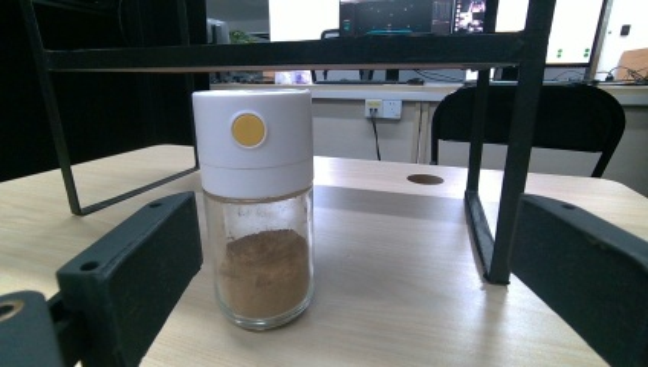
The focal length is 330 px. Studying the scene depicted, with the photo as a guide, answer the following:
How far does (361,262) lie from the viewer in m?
0.319

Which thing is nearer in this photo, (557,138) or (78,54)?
(78,54)

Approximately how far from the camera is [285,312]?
0.755 feet

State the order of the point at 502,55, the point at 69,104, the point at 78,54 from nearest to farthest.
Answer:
the point at 502,55 → the point at 78,54 → the point at 69,104

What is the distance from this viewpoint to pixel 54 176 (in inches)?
21.60

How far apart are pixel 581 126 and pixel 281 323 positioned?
99.9cm

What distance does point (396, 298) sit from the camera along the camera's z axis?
268 millimetres

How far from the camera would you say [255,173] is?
18.8 centimetres

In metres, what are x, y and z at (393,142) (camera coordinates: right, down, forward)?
(0.355, -0.203, 1.698)

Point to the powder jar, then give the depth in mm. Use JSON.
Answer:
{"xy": [254, 207], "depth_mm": 198}

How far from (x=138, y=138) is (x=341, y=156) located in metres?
1.012

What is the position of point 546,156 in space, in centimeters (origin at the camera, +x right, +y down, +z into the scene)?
(98.0, -11.5, 145.4)

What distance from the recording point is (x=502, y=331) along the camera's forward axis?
23.3cm

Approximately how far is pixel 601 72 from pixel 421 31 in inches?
36.24

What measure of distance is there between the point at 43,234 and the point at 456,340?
1.355 ft

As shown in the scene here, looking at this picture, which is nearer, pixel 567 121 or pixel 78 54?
pixel 78 54

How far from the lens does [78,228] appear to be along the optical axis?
37.0 cm

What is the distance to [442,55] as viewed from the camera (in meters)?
0.201
